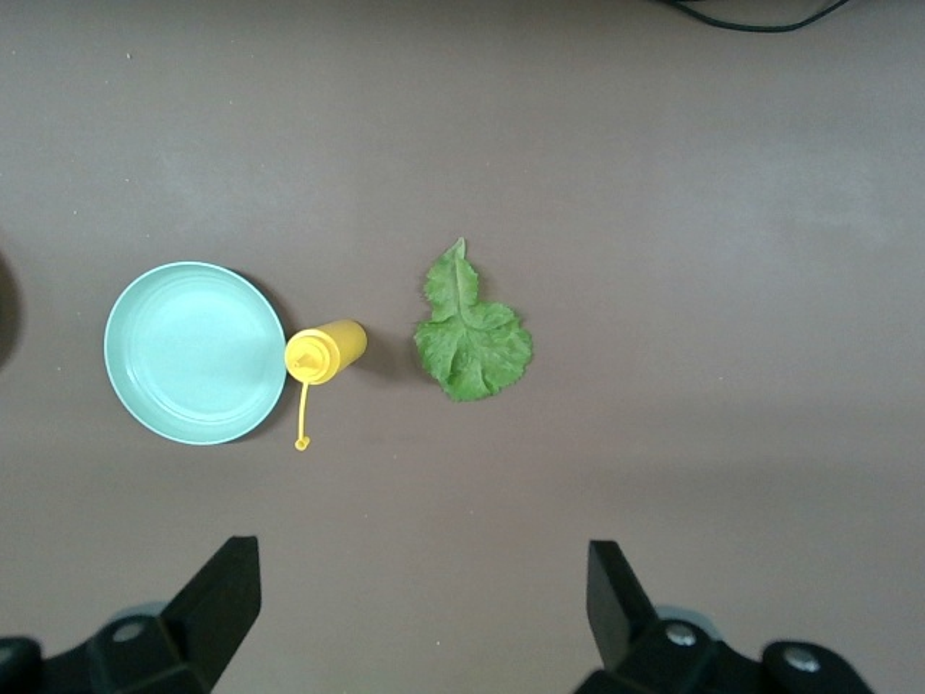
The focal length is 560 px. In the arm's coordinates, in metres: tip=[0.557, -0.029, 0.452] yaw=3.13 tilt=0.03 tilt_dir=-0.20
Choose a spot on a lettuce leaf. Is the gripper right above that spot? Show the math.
Lettuce leaf: at (473, 343)
Going straight down, the gripper lands at: (464, 359)
Error right in the picture ≈ 0.010 m
Error up in the picture ≈ 0.018 m
Picture right, in the arm's axes = (cos(yaw), sin(yaw)) = (cos(3.13), sin(3.13)) = (-1.000, 0.012)
Picture up, in the arm's axes = (-sin(yaw), cos(yaw)) = (-0.012, -1.000)
Move = error right * picture right + error up * picture up = 0.010 * (-1.000, 0.012) + 0.018 * (-0.012, -1.000) = (-0.010, -0.018) m
New position = tip + move = (0.557, -0.029) + (-0.010, -0.018) = (0.547, -0.047) m
Length of the move = sqrt((-0.010)^2 + (-0.018)^2) = 0.021 m
Lined up (within 0.02 m)? 0.021 >= 0.02, so no
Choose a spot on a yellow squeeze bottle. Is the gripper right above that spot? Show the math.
Yellow squeeze bottle: at (320, 353)
Going straight down, the gripper lands at: (464, 359)
Error right in the picture ≈ -0.116 m
Error up in the picture ≈ 0.026 m
Picture right, in the arm's axes = (cos(yaw), sin(yaw)) = (cos(3.13), sin(3.13)) = (-1.000, 0.012)
Picture up, in the arm's axes = (-sin(yaw), cos(yaw)) = (-0.012, -1.000)
Move = error right * picture right + error up * picture up = -0.116 * (-1.000, 0.012) + 0.026 * (-0.012, -1.000) = (0.116, -0.027) m
New position = tip + move = (0.557, -0.029) + (0.116, -0.027) = (0.673, -0.056) m
Length of the move = sqrt(0.116^2 + (-0.027)^2) = 0.119 m
Lined up (within 0.02 m)? 0.119 >= 0.02, so no
